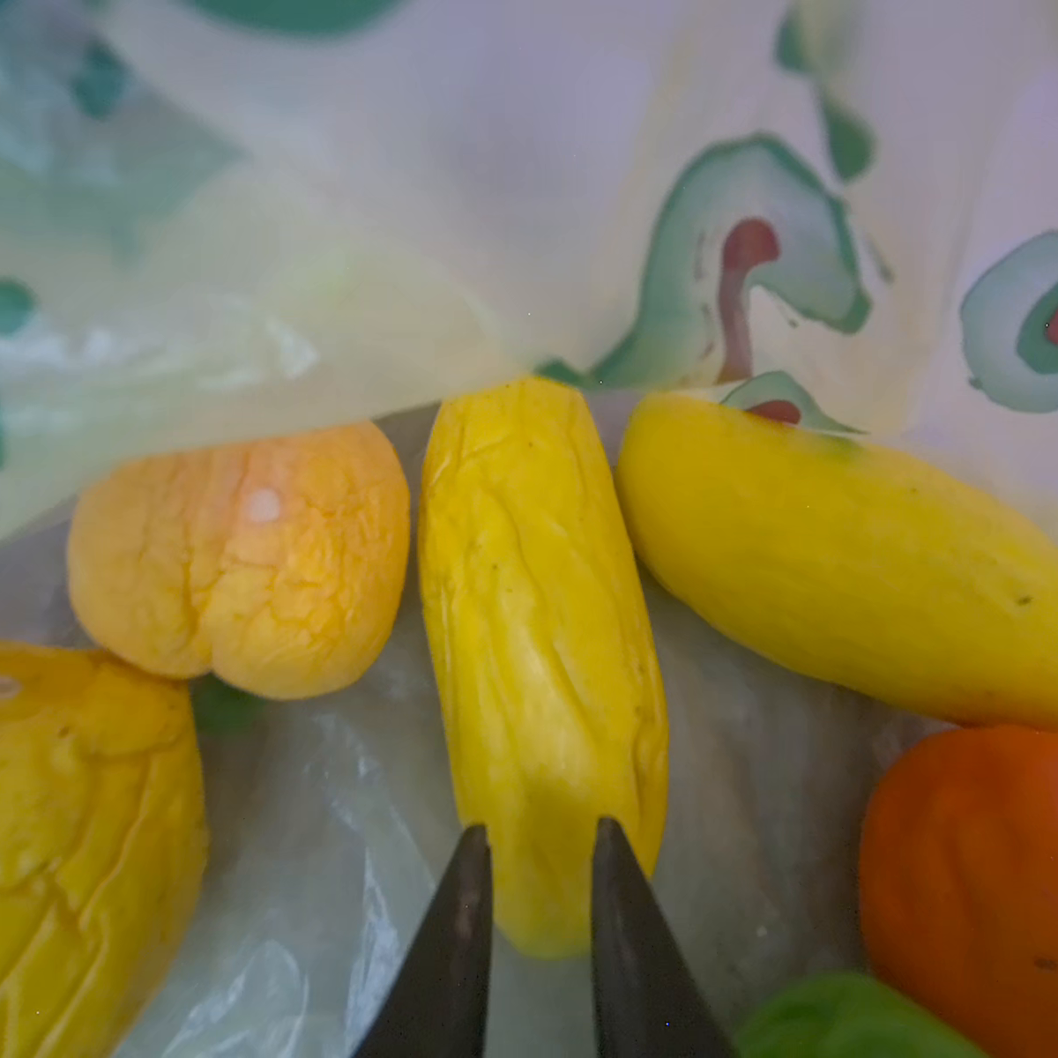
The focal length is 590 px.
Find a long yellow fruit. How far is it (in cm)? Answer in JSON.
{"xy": [539, 622], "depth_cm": 11.4}
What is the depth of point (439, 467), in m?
0.13
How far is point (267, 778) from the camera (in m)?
0.14
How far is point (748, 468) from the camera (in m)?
0.14
